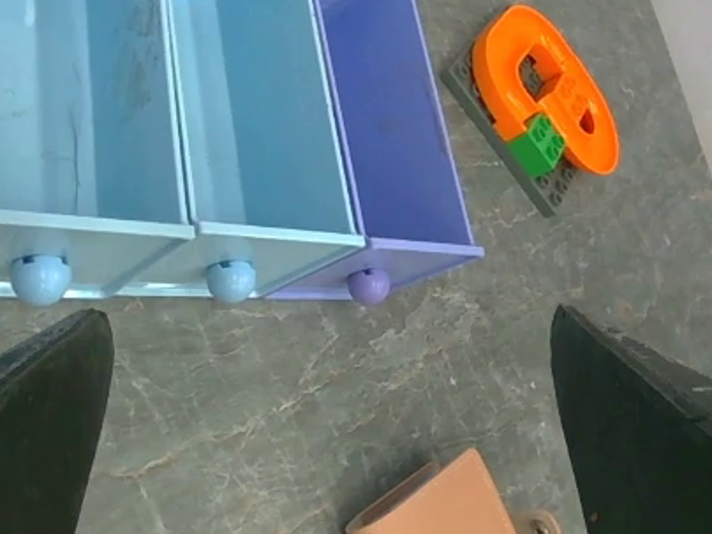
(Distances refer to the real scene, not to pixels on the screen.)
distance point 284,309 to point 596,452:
0.25 m
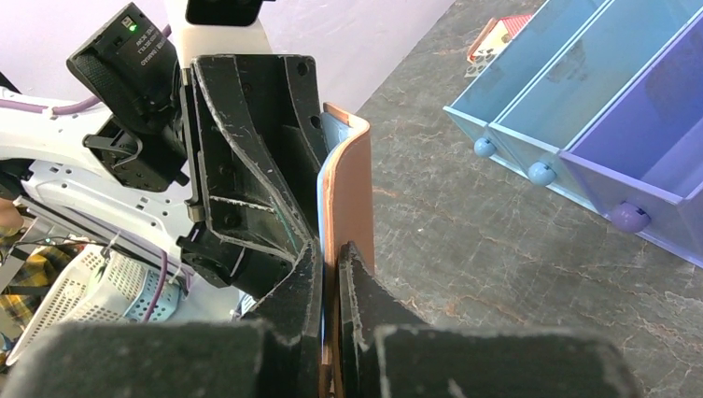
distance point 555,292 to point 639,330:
0.06 m
